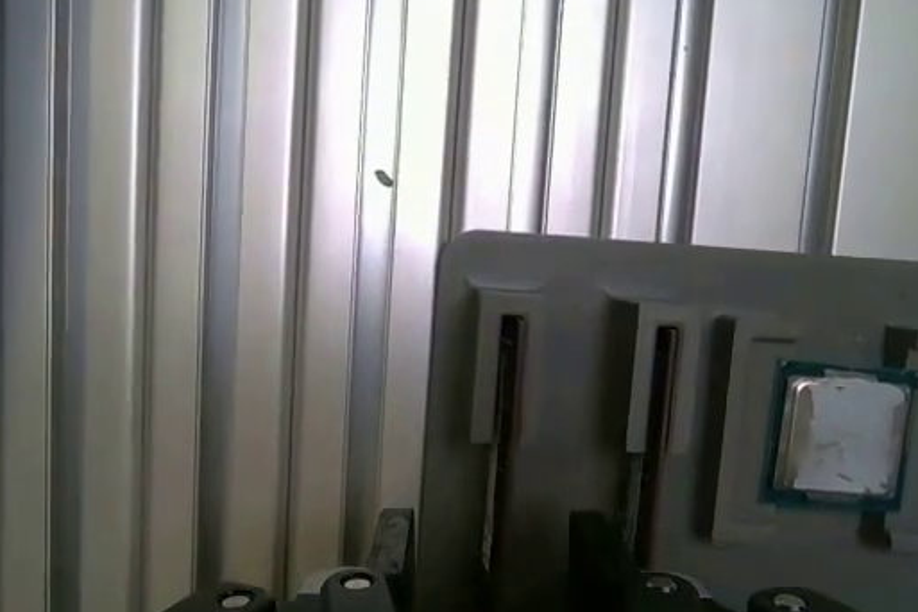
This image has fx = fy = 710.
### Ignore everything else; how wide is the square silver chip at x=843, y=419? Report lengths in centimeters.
3.2 centimeters

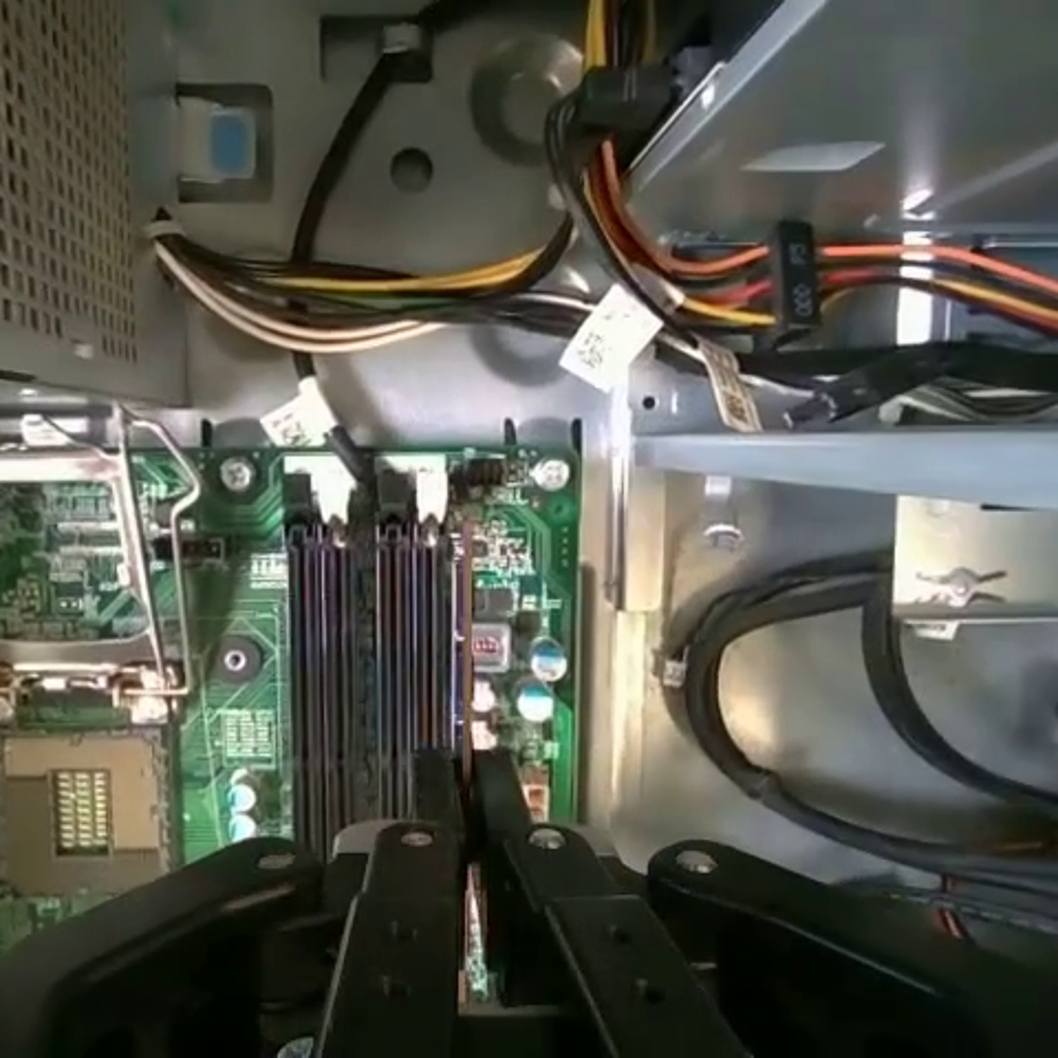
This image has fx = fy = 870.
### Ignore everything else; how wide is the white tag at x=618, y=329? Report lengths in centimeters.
1.3 centimeters

